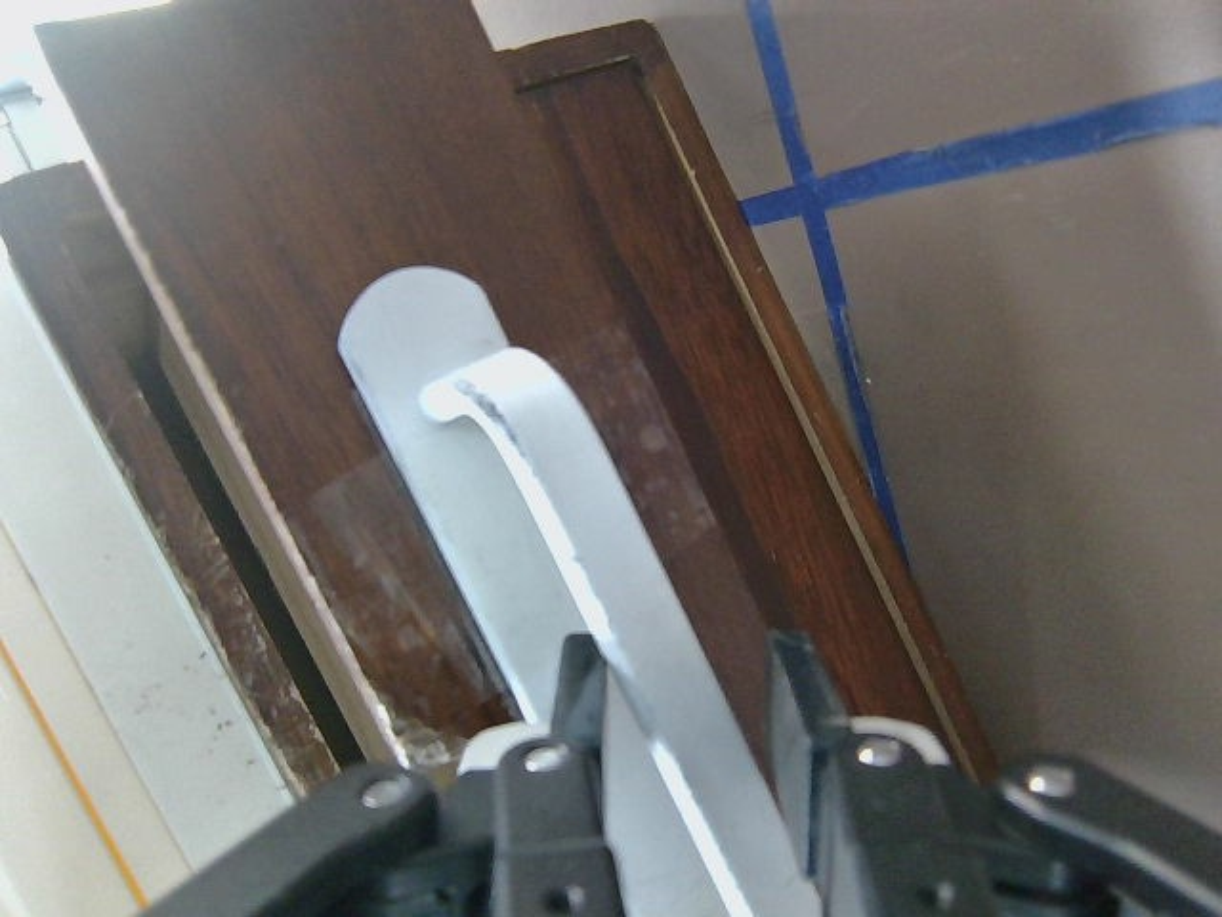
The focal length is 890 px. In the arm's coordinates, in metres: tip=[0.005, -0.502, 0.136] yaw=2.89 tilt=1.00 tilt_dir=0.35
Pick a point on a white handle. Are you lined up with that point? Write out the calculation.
White handle: at (554, 495)
Where the gripper would land if lowered straight down: (1125, 381)
Error right in the picture ≈ -0.016 m
Error up in the picture ≈ 0.039 m (as if seen from straight overhead; perspective puts the point's pixel below the landing spot)
Picture right, in the arm's axes = (cos(yaw), sin(yaw)) = (cos(2.89), sin(2.89)) = (-0.969, 0.249)
Picture up, in the arm's axes = (-sin(yaw), cos(yaw)) = (-0.249, -0.969)
Move = error right * picture right + error up * picture up = -0.016 * (-0.969, 0.249) + 0.039 * (-0.249, -0.969) = (0.006, -0.042) m
Goal = tip + move = (0.005, -0.502) + (0.006, -0.042) = (0.011, -0.544) m
Length of the move = sqrt(0.006^2 + (-0.042)^2) = 0.042 m
Lined up (within 0.02 m)? 0.042 >= 0.02, so no
